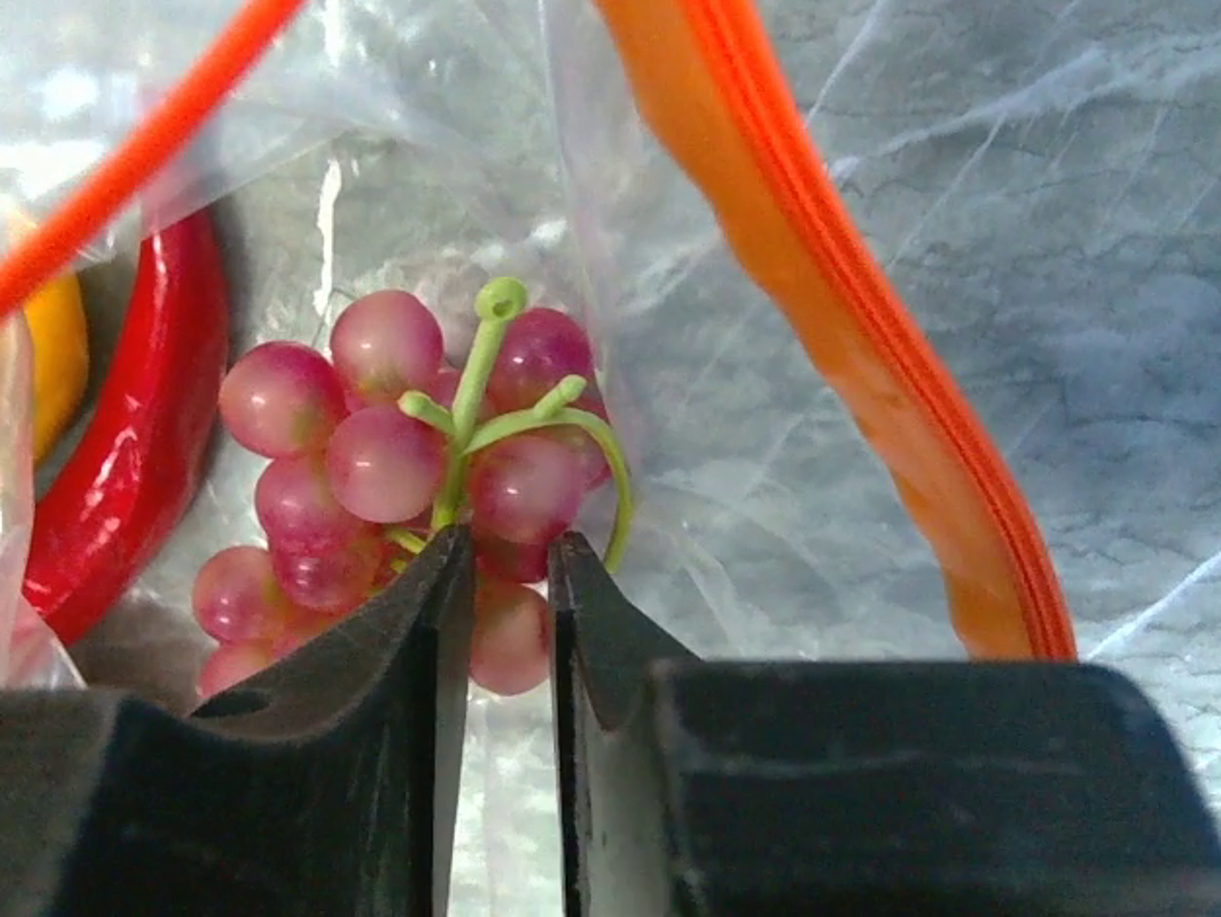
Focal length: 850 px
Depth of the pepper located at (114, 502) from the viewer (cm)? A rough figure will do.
17 cm
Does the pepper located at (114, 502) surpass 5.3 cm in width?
no
